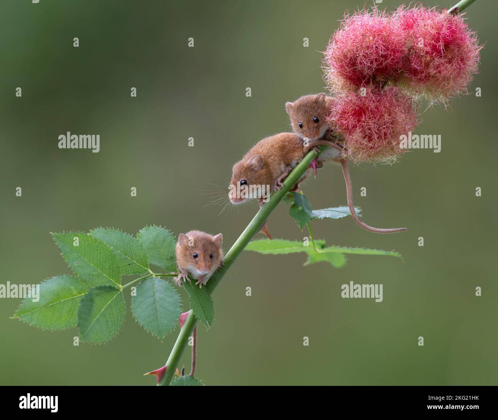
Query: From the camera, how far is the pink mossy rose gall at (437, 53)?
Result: Approximately 25.5cm.
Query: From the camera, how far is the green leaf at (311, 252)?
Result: Approximately 30.8cm.
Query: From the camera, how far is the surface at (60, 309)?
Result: Approximately 23.3cm.
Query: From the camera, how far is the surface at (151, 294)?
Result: Approximately 24.0cm.
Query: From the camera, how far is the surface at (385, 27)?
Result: Approximately 25.5cm.
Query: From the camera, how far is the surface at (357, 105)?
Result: Approximately 25.8cm.
